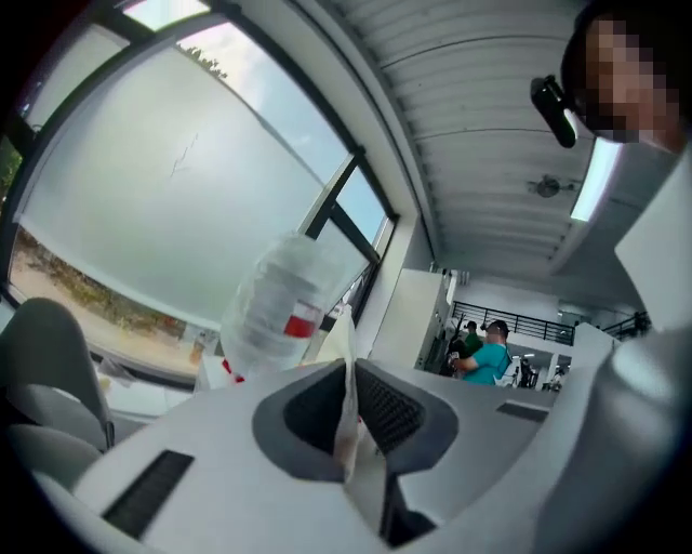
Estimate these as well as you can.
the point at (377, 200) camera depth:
171.6 cm
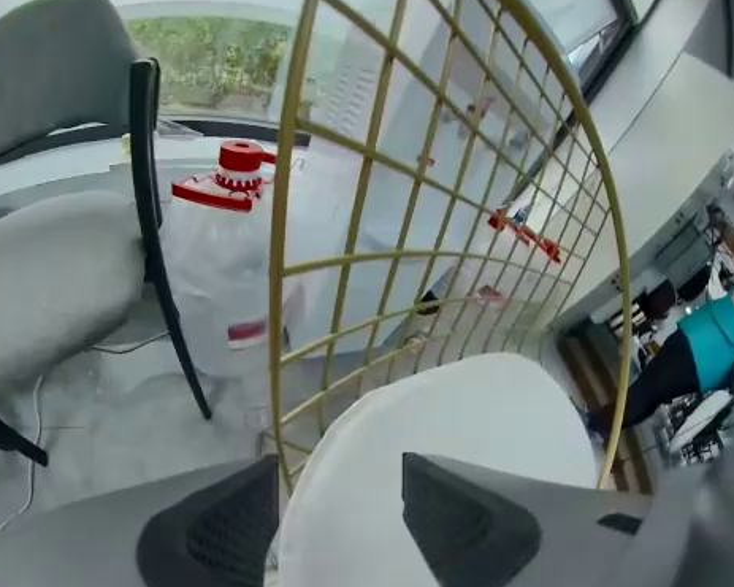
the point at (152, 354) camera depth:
48.6 cm
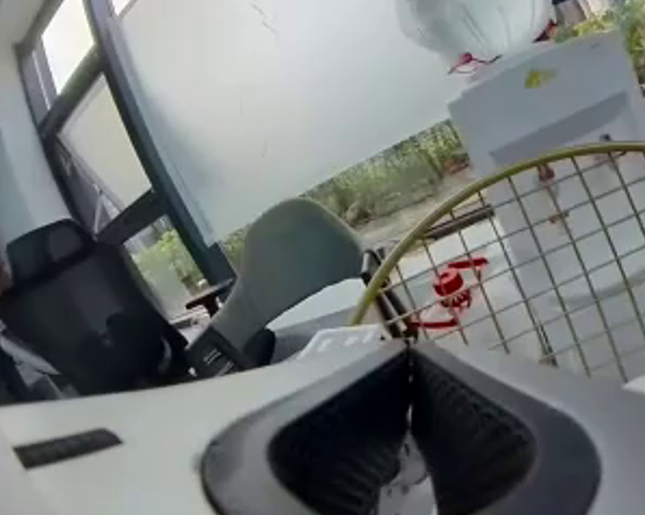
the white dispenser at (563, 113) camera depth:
34.5 cm
